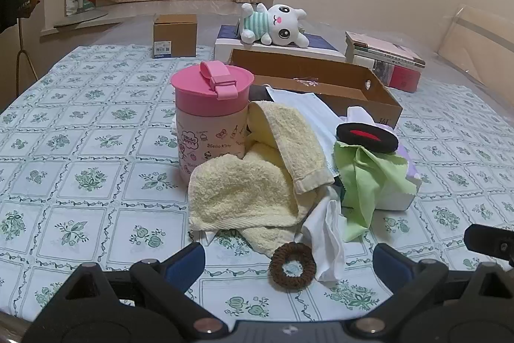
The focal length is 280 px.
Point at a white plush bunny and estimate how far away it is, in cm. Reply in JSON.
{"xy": [275, 26], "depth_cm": 64.3}
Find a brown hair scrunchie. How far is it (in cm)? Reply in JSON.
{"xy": [289, 251], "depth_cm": 26.9}
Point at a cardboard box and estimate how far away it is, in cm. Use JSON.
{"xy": [176, 31], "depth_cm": 62.5}
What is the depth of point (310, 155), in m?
0.291
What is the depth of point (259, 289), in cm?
25.1
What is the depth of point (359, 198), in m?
0.309
